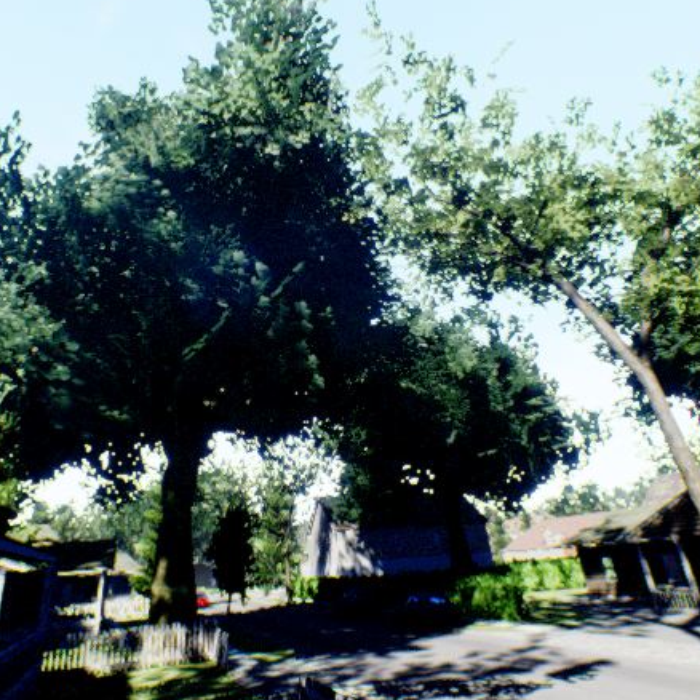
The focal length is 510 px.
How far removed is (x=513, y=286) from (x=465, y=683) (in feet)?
44.4

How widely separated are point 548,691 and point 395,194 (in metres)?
20.3

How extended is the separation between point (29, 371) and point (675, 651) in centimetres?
2792

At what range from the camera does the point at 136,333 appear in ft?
74.0

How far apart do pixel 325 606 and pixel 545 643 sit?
29.8 metres

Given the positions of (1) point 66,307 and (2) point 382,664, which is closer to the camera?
(2) point 382,664

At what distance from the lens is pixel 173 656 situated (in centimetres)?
2324

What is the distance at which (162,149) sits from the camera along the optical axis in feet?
60.8

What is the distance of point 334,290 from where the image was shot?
3224 centimetres

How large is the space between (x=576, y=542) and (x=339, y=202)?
3258 cm

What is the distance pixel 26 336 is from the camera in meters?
22.8

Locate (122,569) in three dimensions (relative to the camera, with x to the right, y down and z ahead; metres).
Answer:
(-27.65, 25.96, 61.61)

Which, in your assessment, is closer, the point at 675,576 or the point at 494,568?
the point at 675,576

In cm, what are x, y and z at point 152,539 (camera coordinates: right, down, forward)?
(-2432, 2261, 6240)

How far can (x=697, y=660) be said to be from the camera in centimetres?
1788

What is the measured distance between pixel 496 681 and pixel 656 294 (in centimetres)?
1397

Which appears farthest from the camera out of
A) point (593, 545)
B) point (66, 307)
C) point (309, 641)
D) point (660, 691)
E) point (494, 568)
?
point (494, 568)

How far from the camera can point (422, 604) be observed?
30230mm

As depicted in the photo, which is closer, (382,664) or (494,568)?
(382,664)

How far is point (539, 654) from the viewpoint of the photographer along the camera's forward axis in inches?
811

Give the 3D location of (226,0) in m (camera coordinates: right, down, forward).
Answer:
(-5.70, -16.01, 21.57)

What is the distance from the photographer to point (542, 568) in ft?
169

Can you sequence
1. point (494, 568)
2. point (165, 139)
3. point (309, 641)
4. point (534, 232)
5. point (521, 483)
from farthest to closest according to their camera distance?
point (521, 483) → point (494, 568) → point (309, 641) → point (534, 232) → point (165, 139)
